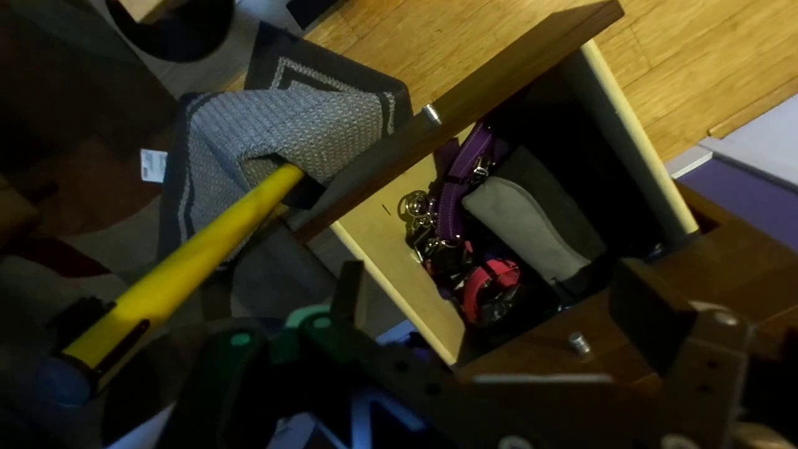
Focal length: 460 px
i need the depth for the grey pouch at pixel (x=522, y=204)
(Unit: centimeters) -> Approximately 53.6 cm.
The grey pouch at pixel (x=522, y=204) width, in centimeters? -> Approximately 9.0 cm.
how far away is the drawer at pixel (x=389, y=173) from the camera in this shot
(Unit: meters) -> Approximately 0.431 m.
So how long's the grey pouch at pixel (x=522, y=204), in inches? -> Approximately 7.1 in.
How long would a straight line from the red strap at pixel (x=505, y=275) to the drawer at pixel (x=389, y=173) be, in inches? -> Approximately 9.5 in.
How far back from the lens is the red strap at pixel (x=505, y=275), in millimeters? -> Approximately 587 mm.
